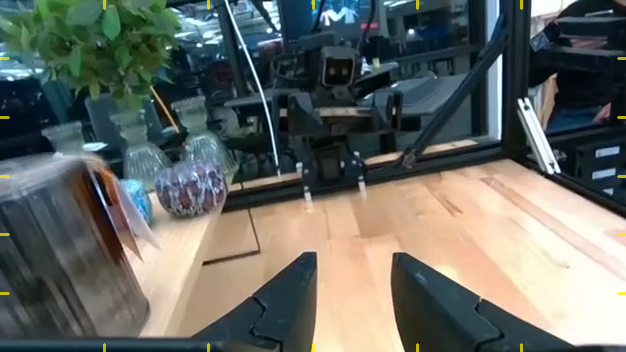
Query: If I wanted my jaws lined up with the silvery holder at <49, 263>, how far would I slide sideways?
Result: left 0.122 m
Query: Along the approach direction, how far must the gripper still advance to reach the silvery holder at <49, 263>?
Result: roughly 0.034 m
